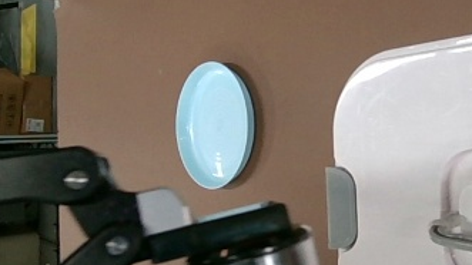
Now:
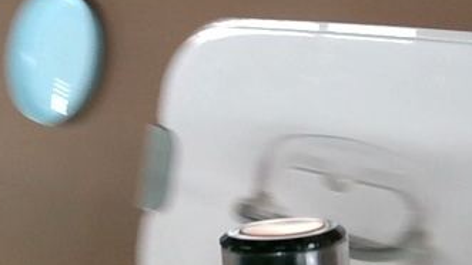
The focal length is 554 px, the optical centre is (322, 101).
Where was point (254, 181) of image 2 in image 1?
[440, 202]
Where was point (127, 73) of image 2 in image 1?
[283, 127]
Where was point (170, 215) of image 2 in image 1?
[361, 250]
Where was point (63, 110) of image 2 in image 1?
[230, 172]
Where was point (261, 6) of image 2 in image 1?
[399, 37]
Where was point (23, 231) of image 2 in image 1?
out of view
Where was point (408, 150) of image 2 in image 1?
out of view
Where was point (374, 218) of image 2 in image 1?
out of view
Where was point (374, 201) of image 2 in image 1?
out of view
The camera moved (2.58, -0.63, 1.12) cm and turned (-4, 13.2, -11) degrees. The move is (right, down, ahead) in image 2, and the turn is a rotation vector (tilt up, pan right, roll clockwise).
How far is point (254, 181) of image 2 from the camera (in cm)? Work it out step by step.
In image 1: (440, 202)
Lens distortion: small
Without the rotation = (440, 202) rotated by (4, -13.2, 11) degrees = (294, 169)
Disparity in x = 294 - 254 = 40 px
Pixels from centre = 294 - 322 = -28 px
Depth = (focal length × move right - pixels from centre × move ahead) / disparity = (554 × 2.58 - (-28) × 1.12) / 40 = (1429.32 - (-31.36)) / 40 = 1460.68 / 40 = 36.5 cm
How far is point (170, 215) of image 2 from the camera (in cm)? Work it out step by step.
In image 1: (361, 250)
Lens distortion: small
Without the rotation = (361, 250) rotated by (4, -13.2, 11) degrees = (208, 204)
Disparity in x = 208 - 170 = 38 px
Pixels from centre = 208 - 322 = -114 px
Depth = (focal length × move right - pixels from centre × move ahead) / disparity = (554 × 2.58 - (-114) × 1.12) / 38 = (1429.32 - (-127.68)) / 38 = 1557 / 38 = 41.0 cm
